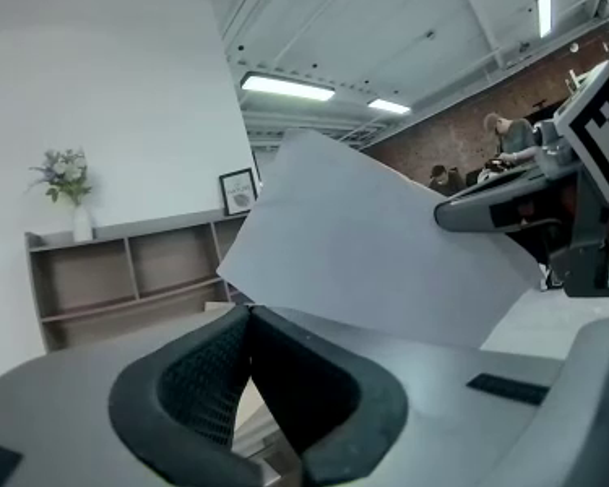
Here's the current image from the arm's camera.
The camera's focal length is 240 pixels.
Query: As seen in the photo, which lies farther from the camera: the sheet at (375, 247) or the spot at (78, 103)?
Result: I'd go with the spot at (78, 103).
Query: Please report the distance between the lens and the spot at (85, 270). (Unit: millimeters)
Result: It's roughly 675 millimeters from the lens.
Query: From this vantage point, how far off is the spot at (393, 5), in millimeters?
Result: The camera is 1904 millimeters from the spot at (393, 5).
